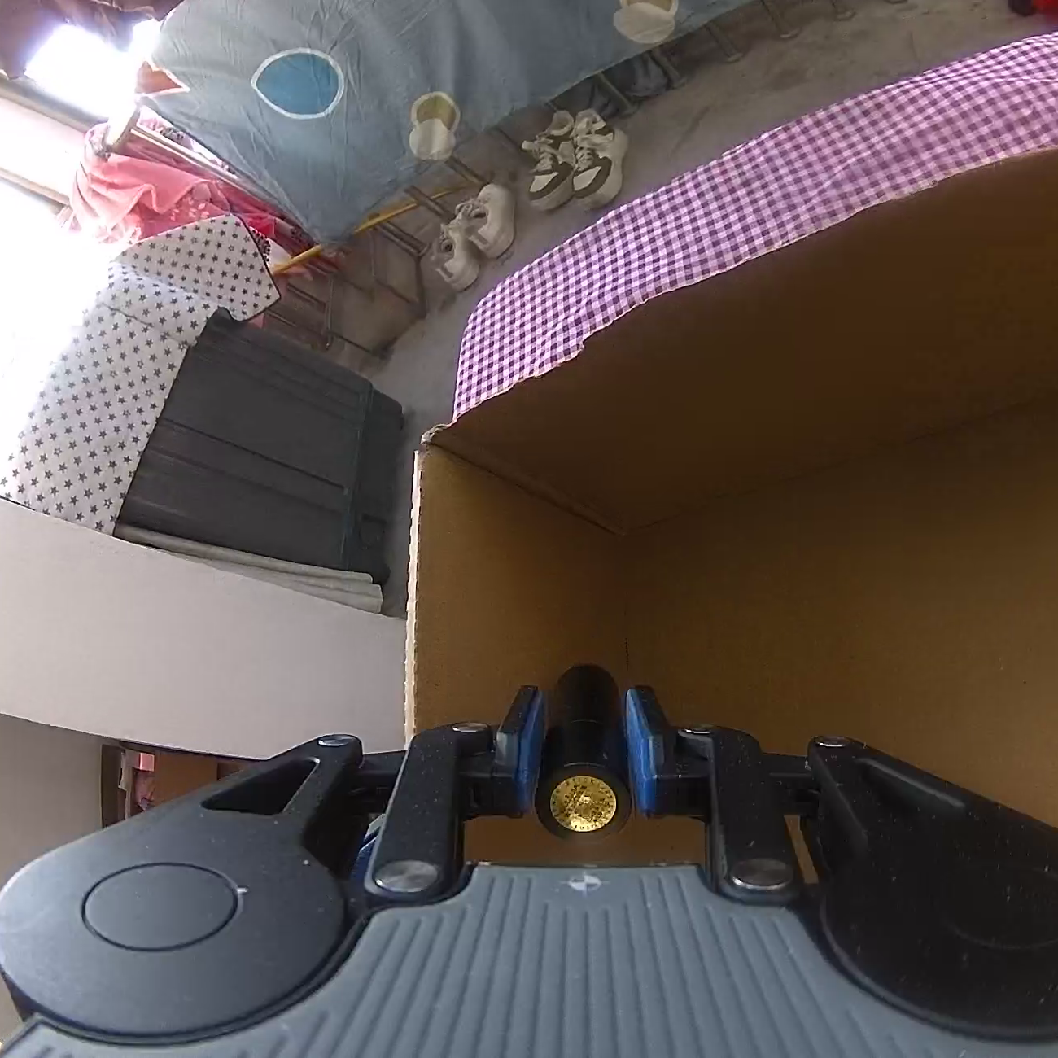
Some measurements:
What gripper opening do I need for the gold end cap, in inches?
0.5 inches
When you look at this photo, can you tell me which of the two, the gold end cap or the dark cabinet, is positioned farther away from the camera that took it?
the dark cabinet
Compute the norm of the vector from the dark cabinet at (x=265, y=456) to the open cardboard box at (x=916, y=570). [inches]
41.3 inches
